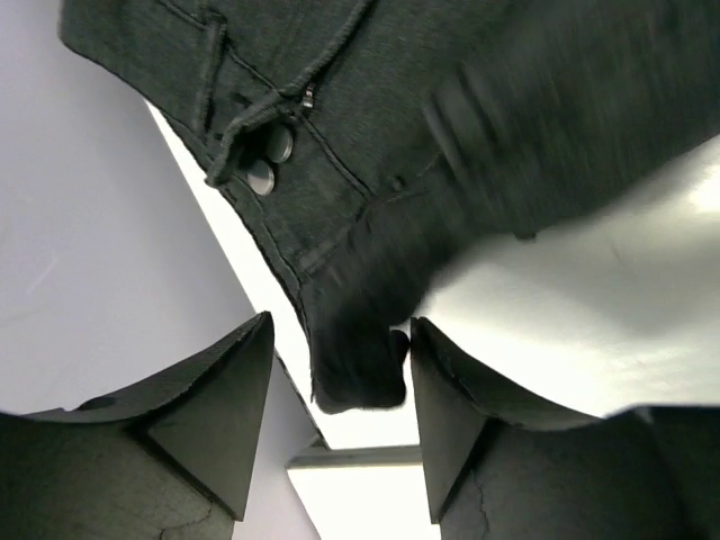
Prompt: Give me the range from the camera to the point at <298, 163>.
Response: I'd estimate 8.3 in.

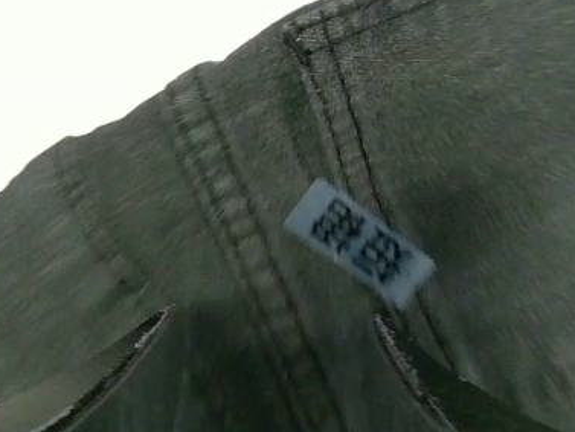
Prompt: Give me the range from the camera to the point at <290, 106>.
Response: I'd estimate 6.1 in.

